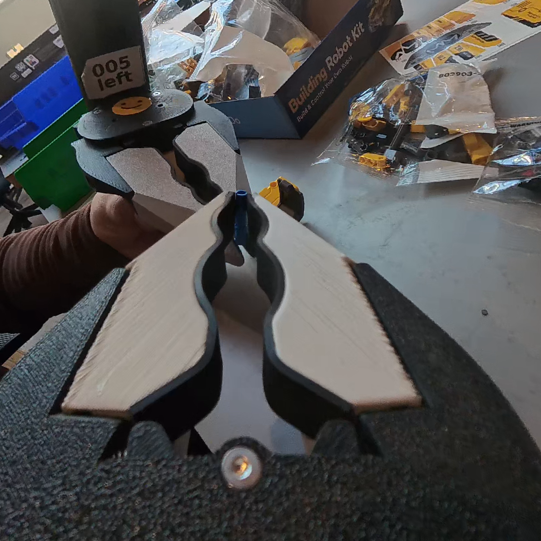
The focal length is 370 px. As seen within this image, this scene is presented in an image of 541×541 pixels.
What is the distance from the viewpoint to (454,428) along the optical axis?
66mm

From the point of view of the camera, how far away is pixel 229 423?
0.225m

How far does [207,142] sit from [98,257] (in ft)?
0.628

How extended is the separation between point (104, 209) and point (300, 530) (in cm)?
25.4

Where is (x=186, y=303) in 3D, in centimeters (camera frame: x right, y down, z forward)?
(-2.0, 0.7, 8.5)

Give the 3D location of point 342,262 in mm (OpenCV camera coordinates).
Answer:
(19, -3, 100)

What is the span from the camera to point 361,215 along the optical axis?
0.272 m

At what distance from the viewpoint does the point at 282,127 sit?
1.241ft

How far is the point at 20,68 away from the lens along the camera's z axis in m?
0.902

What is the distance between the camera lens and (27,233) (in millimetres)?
369

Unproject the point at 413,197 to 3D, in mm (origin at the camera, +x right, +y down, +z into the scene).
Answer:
(98, -53, 258)

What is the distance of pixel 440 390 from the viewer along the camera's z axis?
2.82 inches

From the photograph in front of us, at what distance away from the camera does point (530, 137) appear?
0.728ft

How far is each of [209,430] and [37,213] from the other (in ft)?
11.261

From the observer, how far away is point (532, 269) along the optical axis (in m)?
0.193

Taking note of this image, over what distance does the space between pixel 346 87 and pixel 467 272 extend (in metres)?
0.283

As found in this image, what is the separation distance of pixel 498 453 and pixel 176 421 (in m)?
0.054
